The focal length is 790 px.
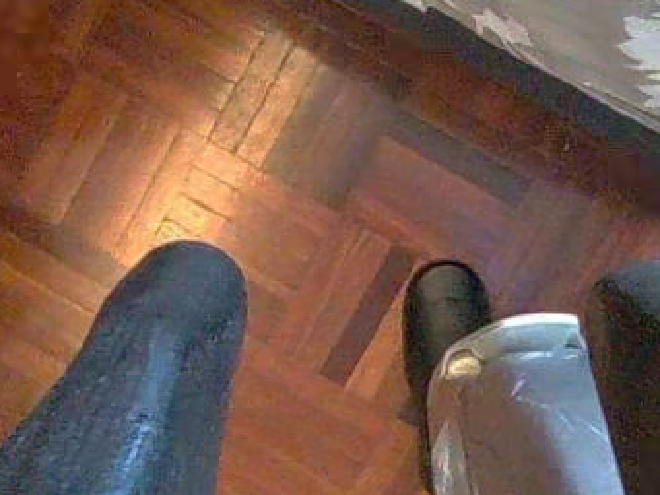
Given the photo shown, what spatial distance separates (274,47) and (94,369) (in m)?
0.589

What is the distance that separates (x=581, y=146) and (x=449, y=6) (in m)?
0.251

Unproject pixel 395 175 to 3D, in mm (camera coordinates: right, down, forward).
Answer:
(50, -58, 633)

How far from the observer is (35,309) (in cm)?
66.8

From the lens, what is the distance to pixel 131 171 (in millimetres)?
651

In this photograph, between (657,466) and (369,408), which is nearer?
(657,466)

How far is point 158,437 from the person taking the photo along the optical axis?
0.213ft

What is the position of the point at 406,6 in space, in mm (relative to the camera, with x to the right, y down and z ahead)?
(47, -150, 490)

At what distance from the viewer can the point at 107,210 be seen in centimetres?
65.6

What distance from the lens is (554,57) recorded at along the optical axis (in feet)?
1.281

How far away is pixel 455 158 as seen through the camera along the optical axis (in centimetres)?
62.8

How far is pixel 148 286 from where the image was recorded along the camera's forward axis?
88 millimetres

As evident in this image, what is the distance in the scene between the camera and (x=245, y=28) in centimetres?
63.4

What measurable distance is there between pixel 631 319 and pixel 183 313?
0.051 m

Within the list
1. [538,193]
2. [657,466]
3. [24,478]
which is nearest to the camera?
[24,478]

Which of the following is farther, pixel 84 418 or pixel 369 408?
pixel 369 408

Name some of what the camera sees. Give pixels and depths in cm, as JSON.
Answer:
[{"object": "wooden parquet floor", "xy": [222, 195], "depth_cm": 64.6}]

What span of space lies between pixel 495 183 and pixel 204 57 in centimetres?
25.4
